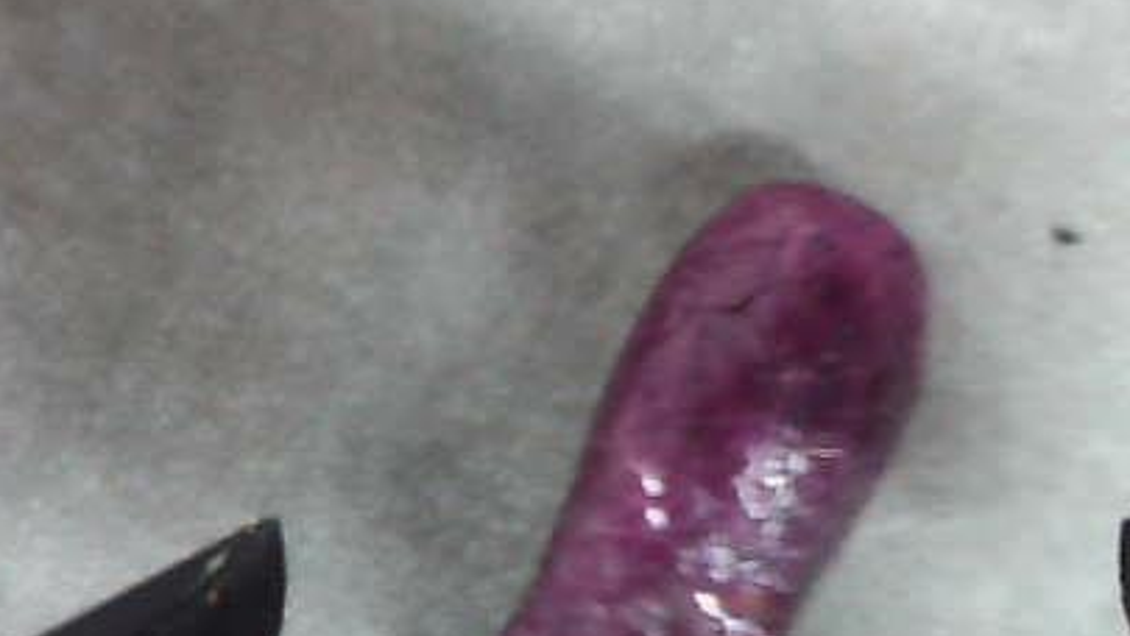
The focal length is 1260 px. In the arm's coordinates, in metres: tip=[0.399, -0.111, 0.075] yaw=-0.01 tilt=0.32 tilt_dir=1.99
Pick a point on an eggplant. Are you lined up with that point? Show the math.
Eggplant: at (687, 578)
Where the gripper would land: (737, 496)
Gap right in the image ≈ -0.006 m
Gap up in the image ≈ -0.011 m
Image right, in the arm's axes = (cos(yaw), sin(yaw)) = (cos(-0.01), sin(-0.01)) = (1.000, -0.010)
Image up, in the arm's axes = (-sin(yaw), cos(yaw)) = (0.010, 1.000)
Move = gap right × image right + gap up × image up = -0.006 × (1.000, -0.010) + (-0.011) × (0.010, 1.000) = (-0.006, -0.011) m
Goal = tip + move = (0.399, -0.111) + (-0.006, -0.011) = (0.393, -0.122) m
Length of the move = √((-0.006)² + (-0.011)²) = 0.013 m
Lined up (within 0.02 m)? 0.013 < 0.02, so yes
